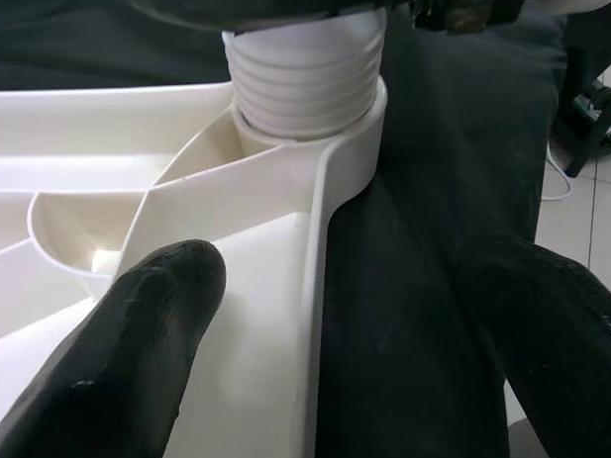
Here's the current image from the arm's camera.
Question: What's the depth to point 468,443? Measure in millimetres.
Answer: 98

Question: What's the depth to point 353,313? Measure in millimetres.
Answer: 123

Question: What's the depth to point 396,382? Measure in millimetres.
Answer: 108

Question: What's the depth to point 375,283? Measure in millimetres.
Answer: 129

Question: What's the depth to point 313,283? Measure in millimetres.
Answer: 103

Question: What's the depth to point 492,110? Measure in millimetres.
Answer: 176

